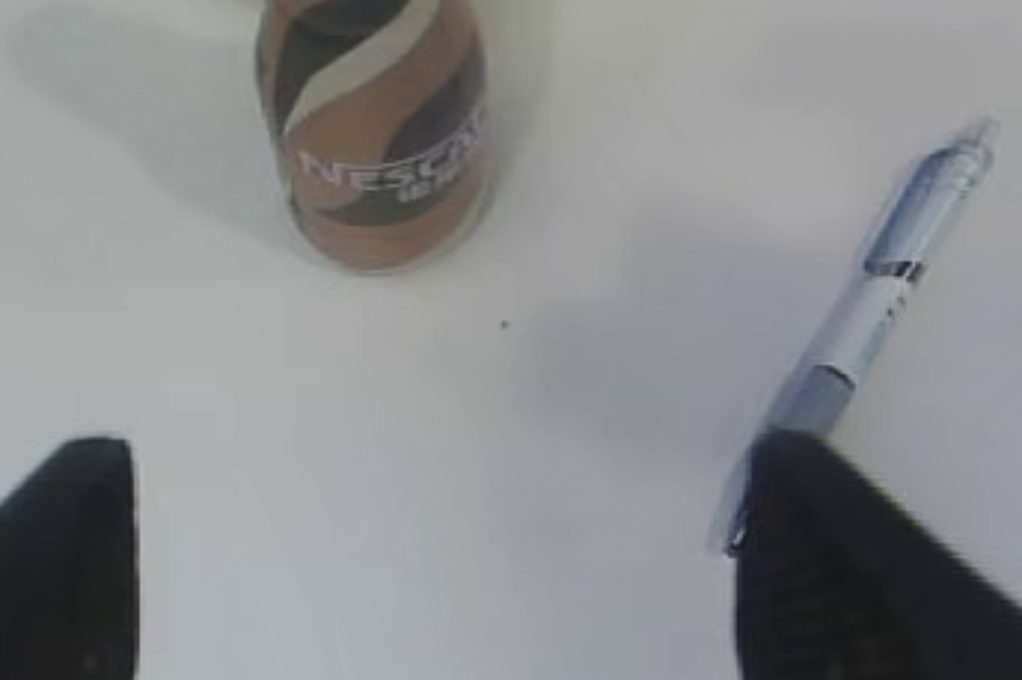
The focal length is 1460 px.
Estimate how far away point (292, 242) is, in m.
0.411
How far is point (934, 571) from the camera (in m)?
0.094
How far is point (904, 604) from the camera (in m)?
0.090
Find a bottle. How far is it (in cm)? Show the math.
Position in the image: (369, 66)
Opposite edges: (266, 8), (468, 2)
Size in the image = sqrt((468 - 266)^2 + (8 - 2)^2) = 202 px
Real size ≈ 4.6 cm
Depth = focal length * real size / size in the image = 1460 * 4.6 / 202 = 33.2 cm
